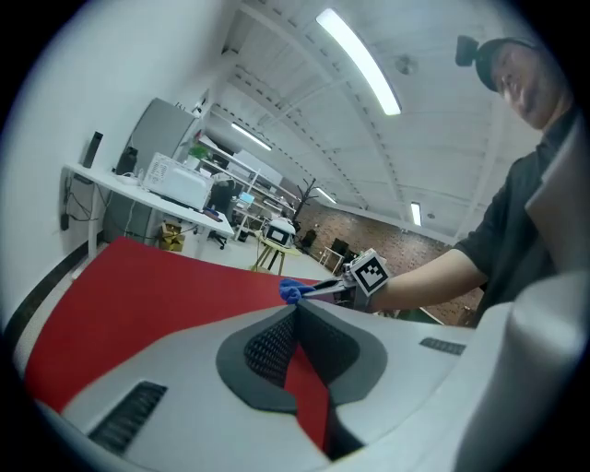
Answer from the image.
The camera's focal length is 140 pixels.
Tell me if the surface at x=360, y=247 is farther away than the cloth near x=289, y=291. Answer: Yes.
hey which is further back, the surface at x=412, y=163 or the surface at x=418, y=220 Answer: The surface at x=418, y=220.
From the camera, how far is the surface at x=244, y=115? A rough figure will do. Answer: 2.8 meters.
Checking: how far is the surface at x=193, y=219 from my camera right now? A rough figure will do. Answer: 0.7 meters.
I'd like to know the distance between the cloth near x=289, y=291 and the surface at x=360, y=247. A rough figure will do. Answer: 5.1 meters.
Estimate the real-world distance between the surface at x=418, y=220 and the surface at x=412, y=163. A rough figure will do. Answer: 1.7 meters.
